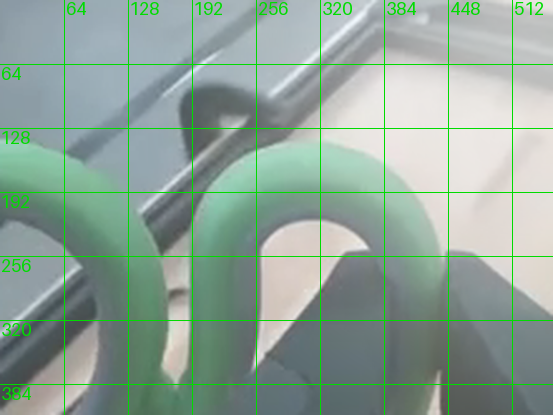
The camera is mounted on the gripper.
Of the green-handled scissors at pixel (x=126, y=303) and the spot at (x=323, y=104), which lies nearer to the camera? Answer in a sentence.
The green-handled scissors at pixel (x=126, y=303) are closer.
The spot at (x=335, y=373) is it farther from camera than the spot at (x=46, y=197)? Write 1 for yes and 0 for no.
0
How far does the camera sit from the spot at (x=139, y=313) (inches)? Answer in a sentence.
Its depth is about 4.0 inches.
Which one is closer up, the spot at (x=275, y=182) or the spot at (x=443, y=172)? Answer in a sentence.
The spot at (x=275, y=182) is closest.
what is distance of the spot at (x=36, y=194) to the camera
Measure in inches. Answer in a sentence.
Its depth is about 3.8 inches.
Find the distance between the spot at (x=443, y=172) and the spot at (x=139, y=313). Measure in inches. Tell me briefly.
Roughly 17.4 inches.
